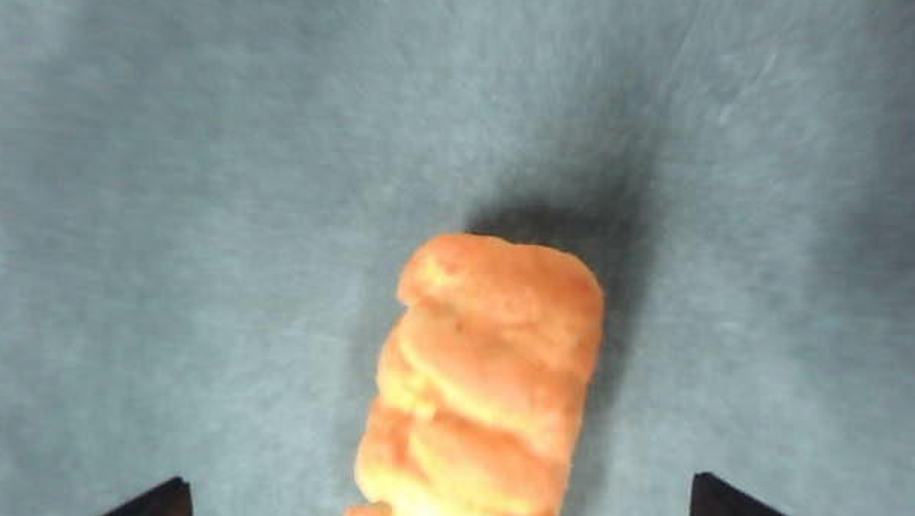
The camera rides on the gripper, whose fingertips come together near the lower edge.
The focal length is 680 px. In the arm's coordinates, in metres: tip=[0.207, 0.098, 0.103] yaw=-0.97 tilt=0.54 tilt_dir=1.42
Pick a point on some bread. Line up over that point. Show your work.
Bread: at (473, 437)
Going straight down, the gripper lands at: (508, 461)
Gap right in the picture ≈ -0.009 m
Gap up in the picture ≈ 0.005 m
Picture right, in the arm's axes = (cos(yaw), sin(yaw)) = (cos(-0.97), sin(-0.97)) = (0.565, -0.825)
Picture up, in the arm's axes = (-sin(yaw), cos(yaw)) = (0.825, 0.565)
Move = gap right × picture right + gap up × picture up = -0.009 × (0.565, -0.825) + 0.005 × (0.825, 0.565) = (-0.001, 0.010) m
Target = tip + move = (0.207, 0.098) + (-0.001, 0.010) = (0.206, 0.108) m
Length of the move = √((-0.001)² + 0.010²) = 0.010 m
Lined up already (within 0.02 m)? 0.010 < 0.02, so yes
